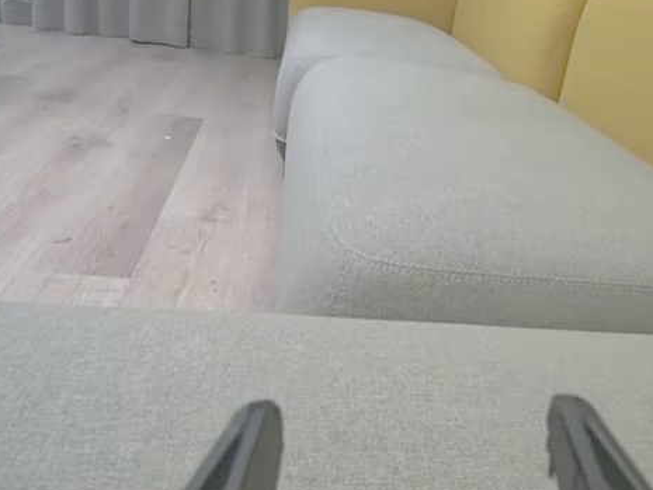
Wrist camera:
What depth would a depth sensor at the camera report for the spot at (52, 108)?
It's roughly 7.6 ft from the lens.

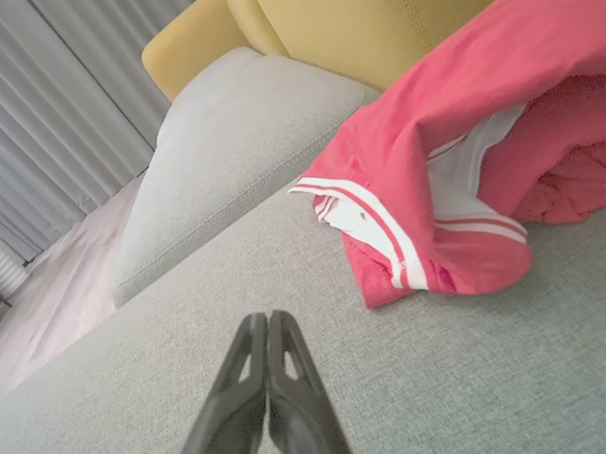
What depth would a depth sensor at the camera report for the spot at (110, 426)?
It's roughly 0.9 ft from the lens.

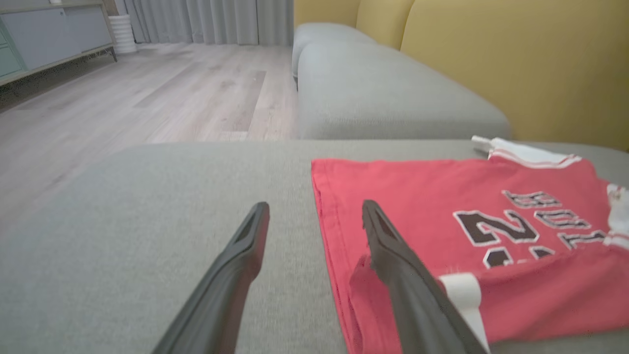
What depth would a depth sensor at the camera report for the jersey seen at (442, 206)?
It's roughly 0.9 ft from the lens.

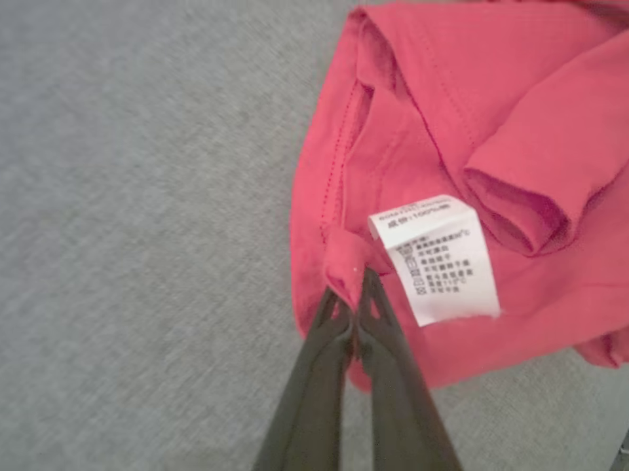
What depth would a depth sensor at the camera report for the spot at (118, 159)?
It's roughly 0.4 ft from the lens.

